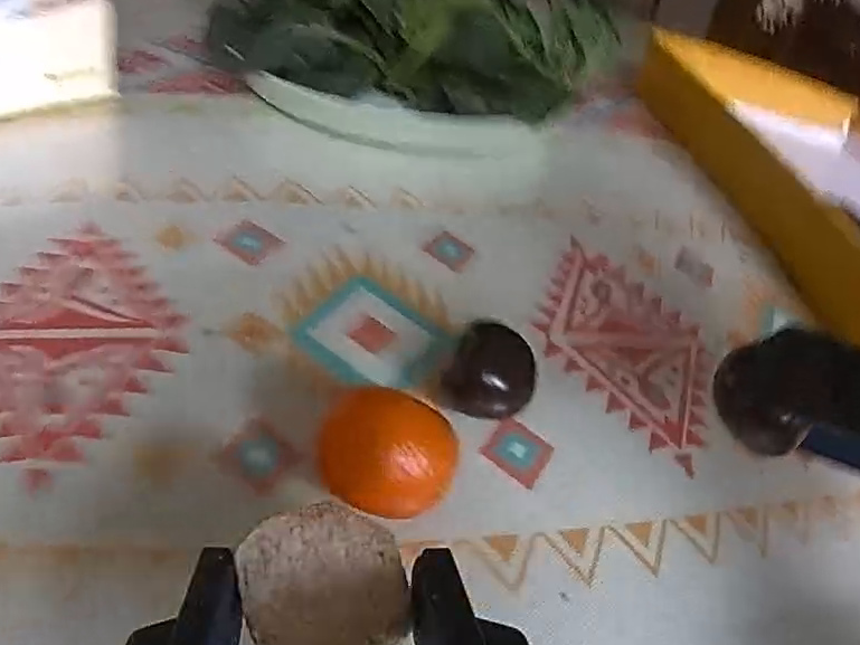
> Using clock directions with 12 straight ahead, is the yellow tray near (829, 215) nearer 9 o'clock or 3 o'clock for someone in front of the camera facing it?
9 o'clock
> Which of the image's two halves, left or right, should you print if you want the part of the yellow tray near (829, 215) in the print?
right
